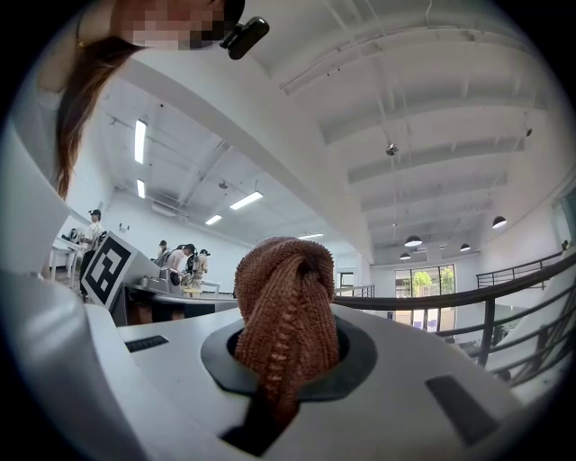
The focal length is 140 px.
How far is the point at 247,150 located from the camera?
117.5cm

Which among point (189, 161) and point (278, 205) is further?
point (278, 205)

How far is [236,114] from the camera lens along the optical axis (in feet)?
2.989

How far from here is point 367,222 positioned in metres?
5.349

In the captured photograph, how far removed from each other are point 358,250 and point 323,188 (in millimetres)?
3232

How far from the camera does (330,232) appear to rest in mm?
6230

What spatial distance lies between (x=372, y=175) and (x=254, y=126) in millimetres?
3223

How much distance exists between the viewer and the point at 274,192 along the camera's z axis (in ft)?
14.136

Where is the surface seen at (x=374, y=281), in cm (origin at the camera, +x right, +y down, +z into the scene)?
(441.4, 259.3, 634.4)

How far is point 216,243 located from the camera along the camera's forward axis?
6.505 m

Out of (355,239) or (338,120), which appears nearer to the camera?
(338,120)

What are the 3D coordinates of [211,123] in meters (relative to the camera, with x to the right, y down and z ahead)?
(-0.685, -0.927, 0.880)

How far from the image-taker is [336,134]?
7.477ft

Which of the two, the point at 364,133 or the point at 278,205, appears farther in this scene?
the point at 278,205

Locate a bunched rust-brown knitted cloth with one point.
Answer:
[286, 289]

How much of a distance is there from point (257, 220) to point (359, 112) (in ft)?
18.037

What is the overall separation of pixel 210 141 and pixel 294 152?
2292 mm

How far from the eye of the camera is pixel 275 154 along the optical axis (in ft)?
4.124
